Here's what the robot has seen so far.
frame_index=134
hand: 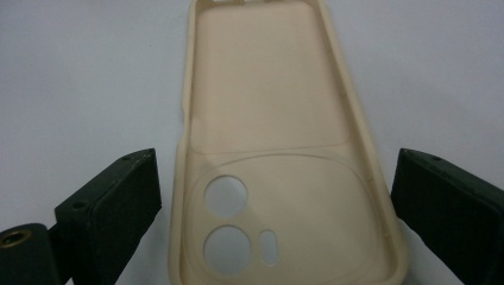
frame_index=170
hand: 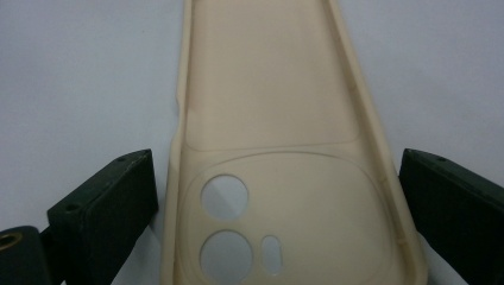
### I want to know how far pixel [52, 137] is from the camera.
4.4 inches

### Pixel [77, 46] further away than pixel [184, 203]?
Yes

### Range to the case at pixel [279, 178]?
3.5 inches

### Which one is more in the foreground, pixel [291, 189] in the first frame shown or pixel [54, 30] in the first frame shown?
Pixel [291, 189] in the first frame shown

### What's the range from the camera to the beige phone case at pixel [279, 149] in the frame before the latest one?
4.0 inches

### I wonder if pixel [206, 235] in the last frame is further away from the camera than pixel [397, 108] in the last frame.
No

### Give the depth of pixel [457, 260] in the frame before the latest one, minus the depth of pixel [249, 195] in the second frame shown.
-0.9 inches

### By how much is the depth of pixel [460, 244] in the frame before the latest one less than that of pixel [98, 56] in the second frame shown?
2.7 inches

